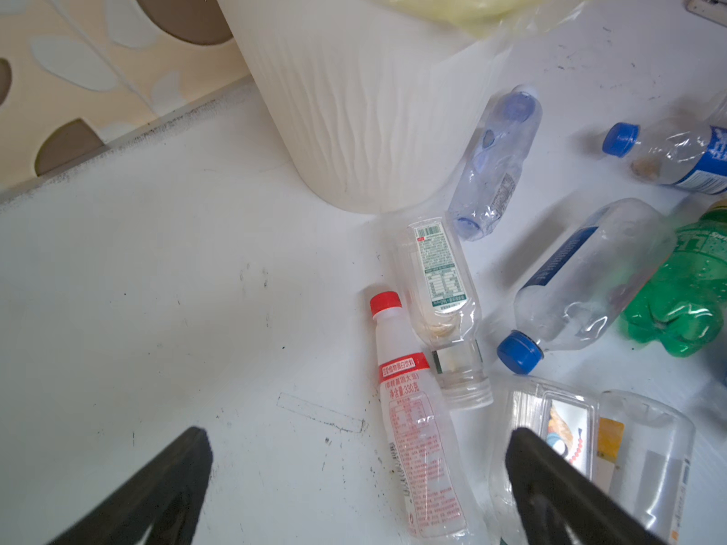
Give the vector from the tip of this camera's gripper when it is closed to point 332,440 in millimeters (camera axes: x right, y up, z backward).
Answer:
(-27, -94, -183)

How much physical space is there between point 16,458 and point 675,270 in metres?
0.623

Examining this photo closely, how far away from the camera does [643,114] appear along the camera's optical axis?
373 mm

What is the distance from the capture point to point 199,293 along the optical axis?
1.081 ft

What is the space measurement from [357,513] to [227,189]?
0.348 m

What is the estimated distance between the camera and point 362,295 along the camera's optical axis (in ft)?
1.051

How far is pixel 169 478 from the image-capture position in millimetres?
75

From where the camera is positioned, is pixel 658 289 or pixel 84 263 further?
pixel 84 263

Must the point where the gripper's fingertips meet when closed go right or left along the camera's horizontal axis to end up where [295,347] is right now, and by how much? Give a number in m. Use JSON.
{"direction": "left", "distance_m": 0.068}

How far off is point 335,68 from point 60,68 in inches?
14.97

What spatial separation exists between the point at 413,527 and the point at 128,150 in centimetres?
50.4

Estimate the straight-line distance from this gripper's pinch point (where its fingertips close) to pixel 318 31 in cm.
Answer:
18.4

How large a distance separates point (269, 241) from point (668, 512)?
0.387 metres

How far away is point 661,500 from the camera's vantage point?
21.0 cm

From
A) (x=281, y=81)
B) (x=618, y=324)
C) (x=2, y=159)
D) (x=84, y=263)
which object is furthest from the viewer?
(x=2, y=159)

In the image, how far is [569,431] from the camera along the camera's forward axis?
22.0 centimetres

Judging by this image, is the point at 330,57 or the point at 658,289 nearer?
the point at 330,57

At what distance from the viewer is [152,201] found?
370 mm

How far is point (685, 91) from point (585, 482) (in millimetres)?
529

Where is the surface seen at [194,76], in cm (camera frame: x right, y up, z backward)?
(-23.4, 25.4, -41.6)

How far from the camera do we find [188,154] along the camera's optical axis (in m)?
0.389

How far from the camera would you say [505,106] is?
1.132 ft

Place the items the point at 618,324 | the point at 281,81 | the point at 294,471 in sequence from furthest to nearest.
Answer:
the point at 618,324
the point at 294,471
the point at 281,81

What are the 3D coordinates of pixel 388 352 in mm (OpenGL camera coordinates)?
(22, -65, -268)

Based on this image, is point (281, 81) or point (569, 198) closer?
point (281, 81)

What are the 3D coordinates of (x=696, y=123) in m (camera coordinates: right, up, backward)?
(0.322, 0.135, -0.299)

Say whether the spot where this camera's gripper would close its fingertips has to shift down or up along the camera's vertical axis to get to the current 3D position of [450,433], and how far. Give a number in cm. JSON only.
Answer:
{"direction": "down", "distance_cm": 6.6}
